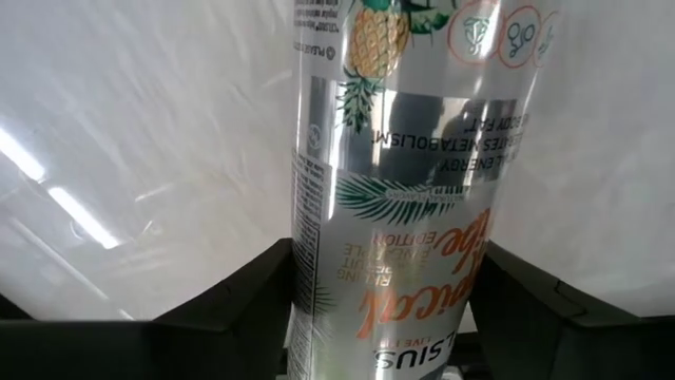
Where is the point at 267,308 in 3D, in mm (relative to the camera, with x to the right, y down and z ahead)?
(-16, 25, 75)

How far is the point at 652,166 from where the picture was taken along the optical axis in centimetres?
12.1

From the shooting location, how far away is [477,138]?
64mm

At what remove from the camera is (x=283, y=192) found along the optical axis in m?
0.155

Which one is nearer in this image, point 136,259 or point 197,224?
point 197,224

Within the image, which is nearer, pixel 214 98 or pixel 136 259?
pixel 214 98

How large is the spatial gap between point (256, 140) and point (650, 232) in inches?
6.46

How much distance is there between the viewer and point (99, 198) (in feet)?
0.588

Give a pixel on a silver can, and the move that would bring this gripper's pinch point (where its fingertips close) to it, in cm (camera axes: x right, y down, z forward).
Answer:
[406,181], offset (0.3, -2.1, -4.4)

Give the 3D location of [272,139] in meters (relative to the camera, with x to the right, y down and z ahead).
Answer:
(-0.028, -0.022, 0.140)

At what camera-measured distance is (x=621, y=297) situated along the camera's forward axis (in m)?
0.159

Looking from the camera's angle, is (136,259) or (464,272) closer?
(464,272)

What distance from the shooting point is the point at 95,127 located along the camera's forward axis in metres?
0.152

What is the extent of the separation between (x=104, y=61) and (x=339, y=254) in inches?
4.99

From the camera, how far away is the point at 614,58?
10.3 centimetres

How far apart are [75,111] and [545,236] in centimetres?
21.2

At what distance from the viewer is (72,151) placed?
16.3 centimetres
